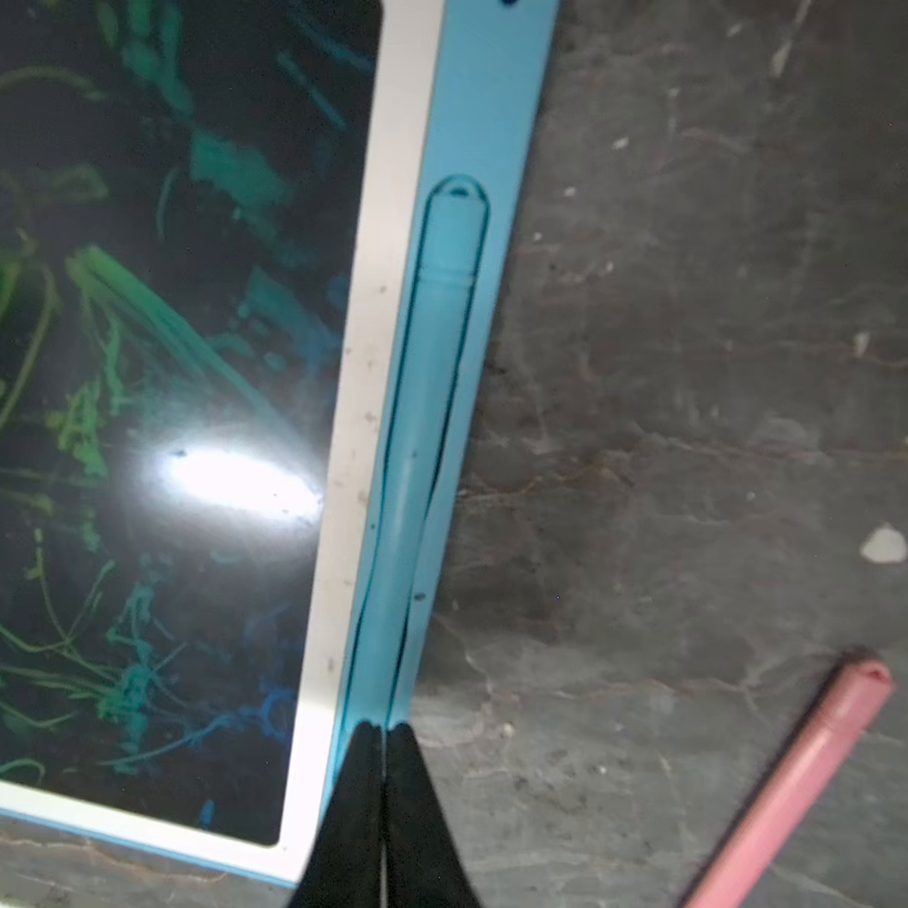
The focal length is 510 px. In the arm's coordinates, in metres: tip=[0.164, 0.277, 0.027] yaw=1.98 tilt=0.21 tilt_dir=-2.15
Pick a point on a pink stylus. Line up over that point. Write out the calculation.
Pink stylus: at (862, 688)
Spot straight below the gripper: (407, 677)
Gap right in the picture ~ 0.090 m
Gap up in the picture ~ 0.007 m (measured in the arm's xy plane; from this camera angle, the point appears below the landing spot)
Picture right, in the arm's axes = (cos(yaw), sin(yaw)) = (cos(1.98), sin(1.98)) = (-0.398, 0.917)
Picture up, in the arm's axes = (-sin(yaw), cos(yaw)) = (-0.917, -0.398)
Move = gap right * picture right + gap up * picture up = 0.090 * (-0.398, 0.917) + 0.007 * (-0.917, -0.398) = (-0.042, 0.080) m
Goal = tip + move = (0.164, 0.277) + (-0.042, 0.080) = (0.122, 0.357) m
Length of the move = sqrt((-0.042)**2 + 0.080**2) = 0.090 m
Lined up already (within 0.02 m)? 0.090 >= 0.02, so no
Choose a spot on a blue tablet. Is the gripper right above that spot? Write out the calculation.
Blue tablet: at (100, 253)
Spot straight below the gripper: (407, 677)
Gap right in the picture ~ -0.056 m
Gap up in the picture ~ 0.081 m
Picture right, in the arm's axes = (cos(yaw), sin(yaw)) = (cos(1.98), sin(1.98)) = (-0.398, 0.917)
Picture up, in the arm's axes = (-sin(yaw), cos(yaw)) = (-0.917, -0.398)
Move = gap right * picture right + gap up * picture up = -0.056 * (-0.398, 0.917) + 0.081 * (-0.917, -0.398) = (-0.052, -0.084) m
Goal = tip + move = (0.164, 0.277) + (-0.052, -0.084) = (0.112, 0.193) m
Length of the move = sqrt((-0.052)**2 + (-0.084)**2) = 0.099 m
Lined up (within 0.02 m)? 0.099 >= 0.02, so no
